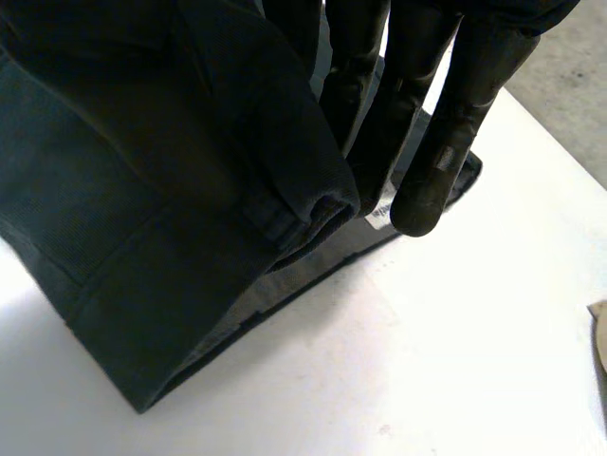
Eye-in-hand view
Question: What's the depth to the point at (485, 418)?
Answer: 18.9 cm

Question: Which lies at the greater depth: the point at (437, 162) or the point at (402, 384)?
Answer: The point at (402, 384)

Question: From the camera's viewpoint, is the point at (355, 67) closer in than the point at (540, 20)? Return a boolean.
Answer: False

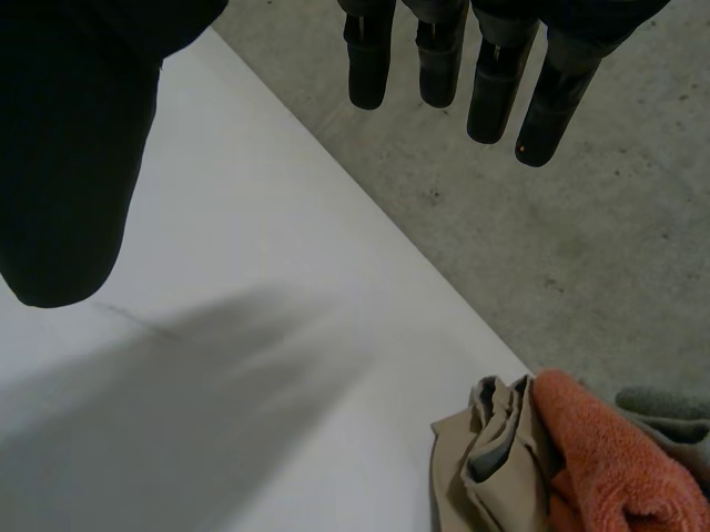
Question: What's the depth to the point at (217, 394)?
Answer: 21.0 cm

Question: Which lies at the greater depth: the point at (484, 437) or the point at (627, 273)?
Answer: The point at (627, 273)

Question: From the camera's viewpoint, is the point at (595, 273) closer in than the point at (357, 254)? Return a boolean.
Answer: False

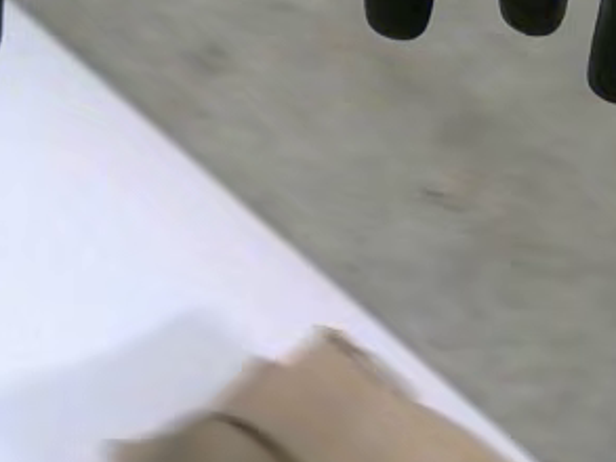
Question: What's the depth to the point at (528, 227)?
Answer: 62.4 cm

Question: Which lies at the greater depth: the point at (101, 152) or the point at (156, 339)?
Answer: The point at (101, 152)

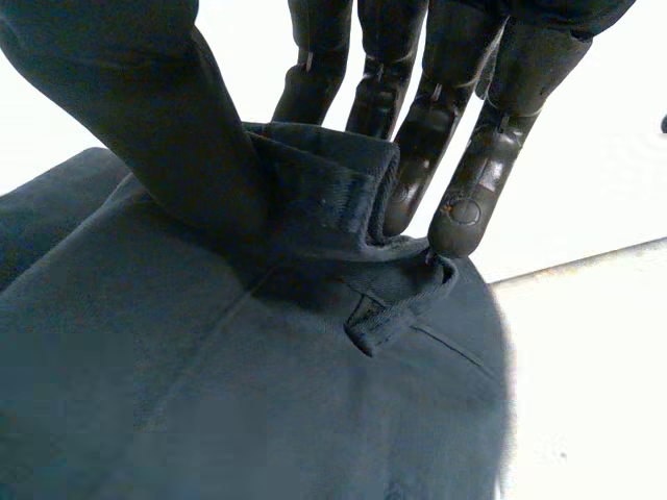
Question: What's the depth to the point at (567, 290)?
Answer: 78.4 cm

